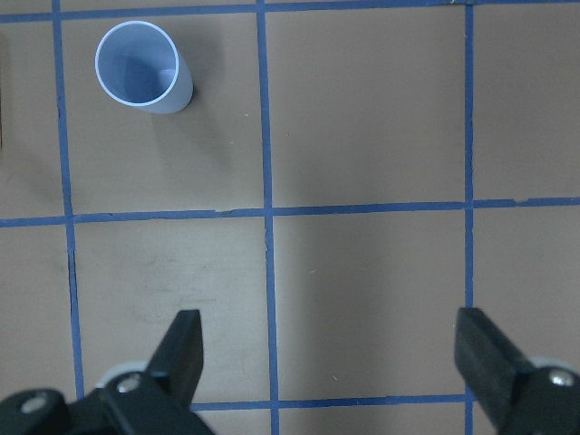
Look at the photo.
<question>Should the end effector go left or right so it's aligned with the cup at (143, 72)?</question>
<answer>left</answer>
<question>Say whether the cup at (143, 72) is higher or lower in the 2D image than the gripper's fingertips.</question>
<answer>higher</answer>
